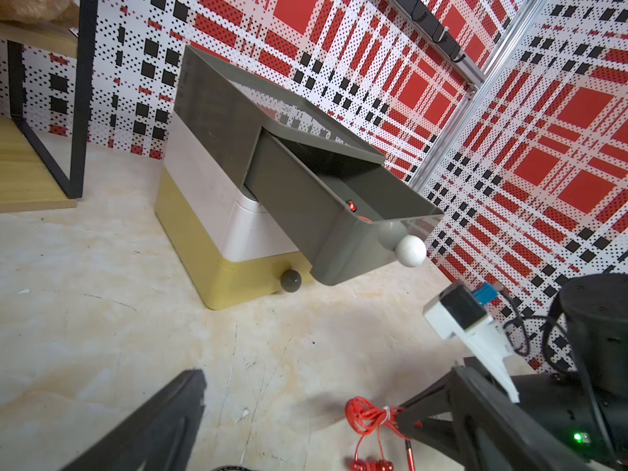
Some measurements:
Lining up with the tan plush toy at (29, 15) — what's the left/right and up/down move for the gripper (centimeters)?
Answer: Slide 23.1 cm to the left and 13.6 cm up.
How far is the tan plush toy at (29, 15) beyond where the jaws currently end, along the gripper axis (centimeters)?
Answer: About 19.3 cm along the axis.
